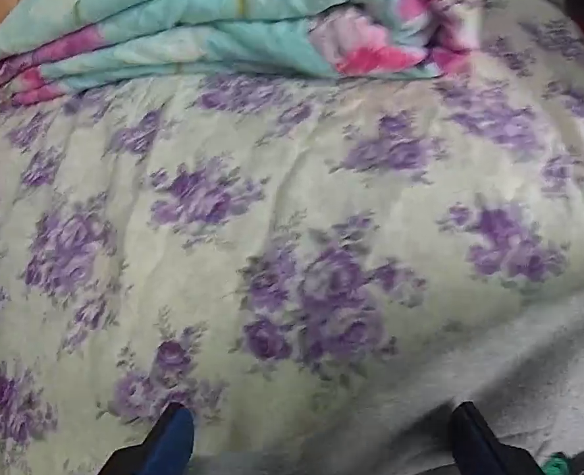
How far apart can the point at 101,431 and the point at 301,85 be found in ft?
0.74

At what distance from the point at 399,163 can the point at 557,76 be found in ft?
0.58

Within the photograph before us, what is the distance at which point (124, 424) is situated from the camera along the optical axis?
154 mm

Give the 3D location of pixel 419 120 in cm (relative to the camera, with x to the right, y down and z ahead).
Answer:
(7.0, -6.8, 21.4)

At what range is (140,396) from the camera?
0.16 metres

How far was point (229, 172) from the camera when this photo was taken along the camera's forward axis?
8.51 inches

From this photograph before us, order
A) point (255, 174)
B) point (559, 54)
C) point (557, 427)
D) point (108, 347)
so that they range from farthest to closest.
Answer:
1. point (559, 54)
2. point (255, 174)
3. point (108, 347)
4. point (557, 427)

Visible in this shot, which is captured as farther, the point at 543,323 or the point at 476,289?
the point at 476,289

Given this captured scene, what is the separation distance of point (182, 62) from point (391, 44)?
0.494 ft

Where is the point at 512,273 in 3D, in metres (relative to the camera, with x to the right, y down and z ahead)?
(0.099, 0.013, 0.163)

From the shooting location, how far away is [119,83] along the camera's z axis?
0.30m

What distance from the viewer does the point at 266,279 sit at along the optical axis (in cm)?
17.9

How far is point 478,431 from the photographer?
8.9cm

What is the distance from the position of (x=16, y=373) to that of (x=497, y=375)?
0.23 metres

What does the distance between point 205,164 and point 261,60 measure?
0.284 ft

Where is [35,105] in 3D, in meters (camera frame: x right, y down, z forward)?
(-0.249, -0.139, 0.324)

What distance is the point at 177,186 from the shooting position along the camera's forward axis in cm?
21.8

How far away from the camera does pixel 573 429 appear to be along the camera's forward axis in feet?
0.37

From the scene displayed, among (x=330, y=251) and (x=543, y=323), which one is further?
(x=330, y=251)

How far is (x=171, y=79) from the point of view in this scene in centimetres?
27.9

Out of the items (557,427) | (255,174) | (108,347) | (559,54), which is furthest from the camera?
(559,54)

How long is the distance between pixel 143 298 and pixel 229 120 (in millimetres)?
120
